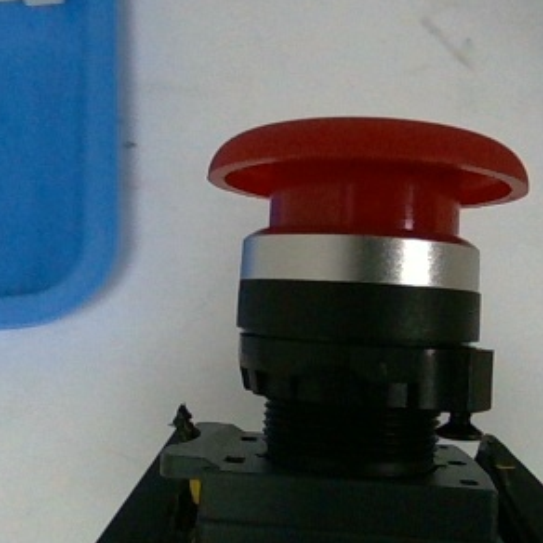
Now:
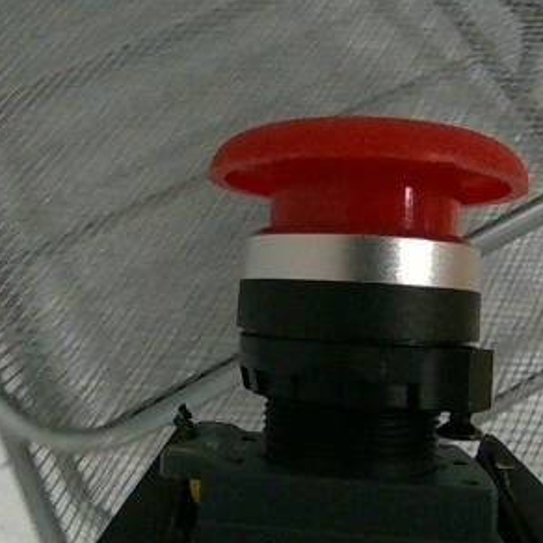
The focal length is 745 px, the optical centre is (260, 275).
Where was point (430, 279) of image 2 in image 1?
moved
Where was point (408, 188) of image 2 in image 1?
moved
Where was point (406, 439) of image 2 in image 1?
on the gripper
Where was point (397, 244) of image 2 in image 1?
moved
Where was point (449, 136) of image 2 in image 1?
on the gripper
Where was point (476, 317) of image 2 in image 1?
on the gripper
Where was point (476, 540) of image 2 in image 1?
on the gripper
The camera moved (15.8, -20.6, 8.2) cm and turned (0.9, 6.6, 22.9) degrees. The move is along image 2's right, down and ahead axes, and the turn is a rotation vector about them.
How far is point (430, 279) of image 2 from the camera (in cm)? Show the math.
In image 1: it moved, so can't triangulate
Depth by eye ≈ 7.9 cm
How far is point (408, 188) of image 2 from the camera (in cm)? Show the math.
In image 1: it moved, so can't triangulate
Depth by eye ≈ 8.1 cm
